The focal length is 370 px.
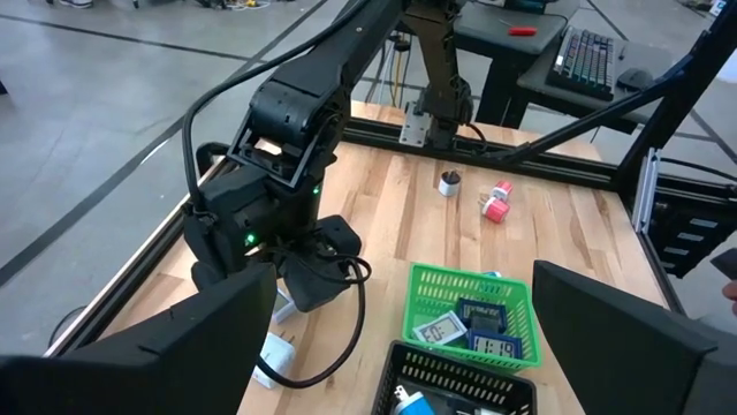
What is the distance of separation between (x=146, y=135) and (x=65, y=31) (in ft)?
6.525

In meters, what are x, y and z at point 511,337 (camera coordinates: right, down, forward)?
(0.164, 0.148, 0.435)

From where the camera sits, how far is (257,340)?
9.4cm

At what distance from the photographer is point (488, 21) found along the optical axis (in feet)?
3.231

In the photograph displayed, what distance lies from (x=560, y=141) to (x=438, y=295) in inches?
15.66

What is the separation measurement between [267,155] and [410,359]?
263 millimetres

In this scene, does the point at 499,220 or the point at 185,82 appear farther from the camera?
the point at 185,82

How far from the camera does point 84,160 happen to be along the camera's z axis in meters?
1.992

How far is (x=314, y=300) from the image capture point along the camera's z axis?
1.195ft

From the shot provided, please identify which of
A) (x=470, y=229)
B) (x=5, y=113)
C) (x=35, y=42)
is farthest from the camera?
(x=35, y=42)

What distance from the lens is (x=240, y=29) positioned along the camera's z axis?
11.671ft

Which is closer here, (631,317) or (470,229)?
(631,317)

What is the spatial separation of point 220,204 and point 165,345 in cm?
23.6

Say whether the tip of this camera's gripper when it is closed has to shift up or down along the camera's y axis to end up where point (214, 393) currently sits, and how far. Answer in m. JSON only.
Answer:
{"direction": "down", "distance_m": 0.018}

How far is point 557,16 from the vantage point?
1071mm

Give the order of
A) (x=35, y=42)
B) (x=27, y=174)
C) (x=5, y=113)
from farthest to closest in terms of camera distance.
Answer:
(x=35, y=42), (x=5, y=113), (x=27, y=174)

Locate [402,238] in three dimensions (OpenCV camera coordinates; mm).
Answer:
(48, 42, 588)

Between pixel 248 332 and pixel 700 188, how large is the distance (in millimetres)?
925

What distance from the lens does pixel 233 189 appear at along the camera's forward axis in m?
0.287

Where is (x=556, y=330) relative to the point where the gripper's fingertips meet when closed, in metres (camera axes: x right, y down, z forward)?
(0.037, 0.011, -0.016)

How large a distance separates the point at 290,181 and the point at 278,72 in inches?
3.80

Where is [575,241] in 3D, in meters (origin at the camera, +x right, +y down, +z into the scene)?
(0.338, 0.050, 0.615)

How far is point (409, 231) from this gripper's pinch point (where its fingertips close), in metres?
0.495

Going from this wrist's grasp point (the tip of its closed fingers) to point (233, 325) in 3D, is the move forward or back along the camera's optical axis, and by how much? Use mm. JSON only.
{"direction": "back", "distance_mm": 29}

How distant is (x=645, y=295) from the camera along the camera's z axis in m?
0.544

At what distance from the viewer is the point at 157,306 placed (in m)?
0.467

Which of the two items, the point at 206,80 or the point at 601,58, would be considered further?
the point at 206,80
